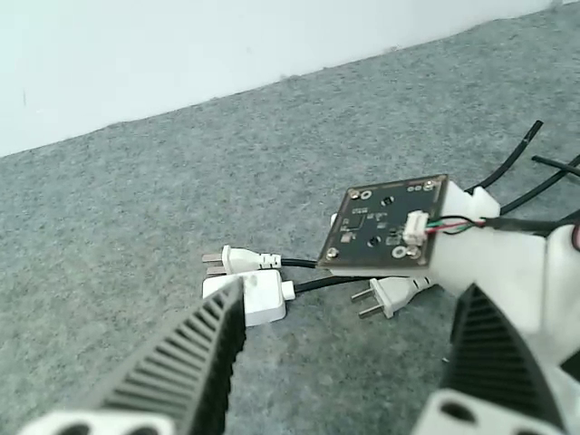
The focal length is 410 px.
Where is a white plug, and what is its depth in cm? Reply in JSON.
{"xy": [266, 292], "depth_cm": 24.0}
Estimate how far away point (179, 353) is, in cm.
8.9
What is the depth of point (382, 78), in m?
0.383
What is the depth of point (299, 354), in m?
0.231
